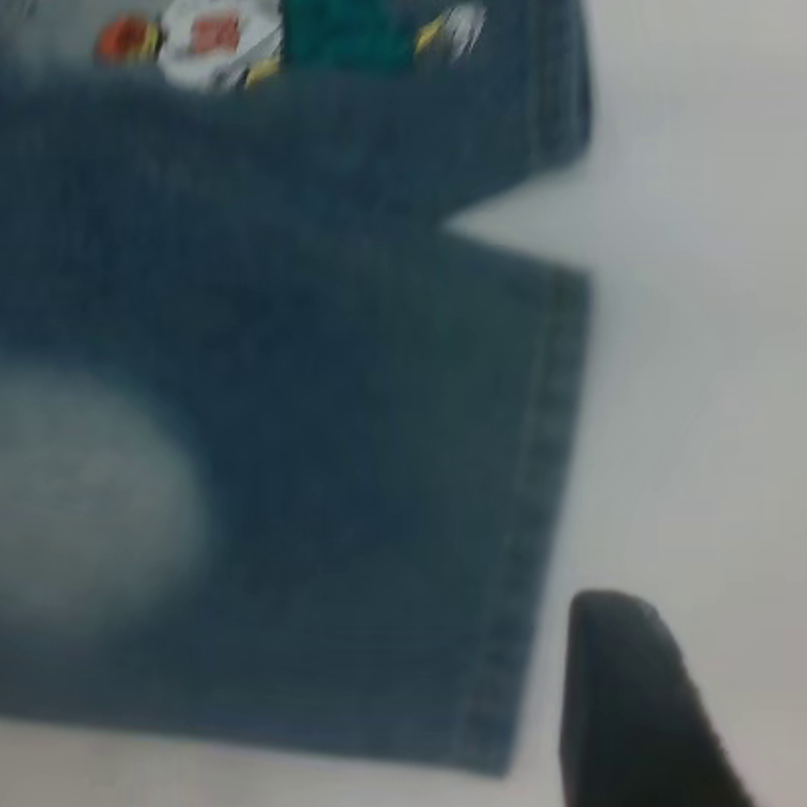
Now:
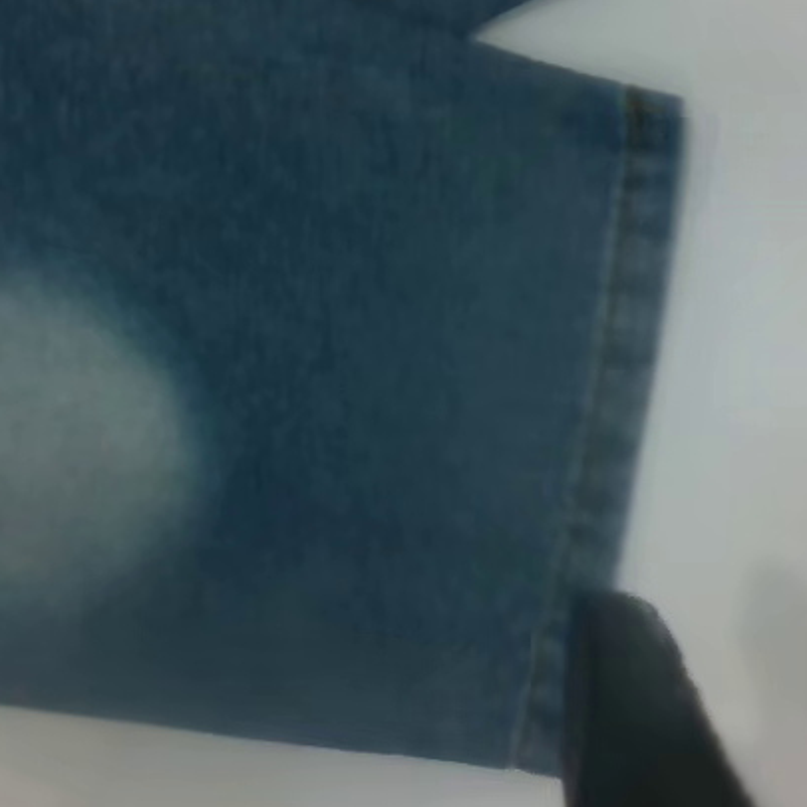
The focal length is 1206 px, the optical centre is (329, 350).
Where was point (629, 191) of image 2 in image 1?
[552, 335]
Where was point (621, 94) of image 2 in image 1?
[547, 269]
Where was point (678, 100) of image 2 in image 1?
[590, 274]
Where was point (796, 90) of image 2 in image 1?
[672, 272]
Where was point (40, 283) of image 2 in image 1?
[92, 383]
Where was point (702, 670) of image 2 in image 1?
on the gripper
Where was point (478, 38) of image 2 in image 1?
[447, 224]
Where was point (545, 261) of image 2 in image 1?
[488, 382]
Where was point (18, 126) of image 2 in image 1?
[88, 266]
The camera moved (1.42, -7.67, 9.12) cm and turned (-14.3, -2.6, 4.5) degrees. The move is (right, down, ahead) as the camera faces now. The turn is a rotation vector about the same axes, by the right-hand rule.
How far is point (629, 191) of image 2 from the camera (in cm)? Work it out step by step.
Match in image 1: (552, 335)
Lens distortion: small
Without the rotation = (552, 335) rotated by (14.3, 2.6, -4.5) degrees = (605, 4)
Disparity in y = 4 − 191 = -187 px
Pixels from centre = 4 − 350 = -346 px
Depth = (focal length × move down − pixels from centre × move ahead) / disparity = (1206 × (-7.67) − (-346) × 9.12) / (-187) = (-9250.02 − (-3155.52)) / (-187) = -6094.5 / (-187) = 32.6 cm
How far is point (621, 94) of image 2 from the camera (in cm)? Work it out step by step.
Match in image 1: (547, 269)
Lens distortion: small
Without the rotation = (547, 269) rotated by (14.3, 2.6, -4.5) degrees = (597, -68)
Disparity in y = -68 − 94 = -162 px
Pixels from centre = -68 − 350 = -418 px
Depth = (focal length × move down − pixels from centre × move ahead) / disparity = (1206 × (-7.67) − (-418) × 9.12) / (-162) = (-9250.02 − (-3812.16)) / (-162) = -5437.86 / (-162) = 33.6 cm
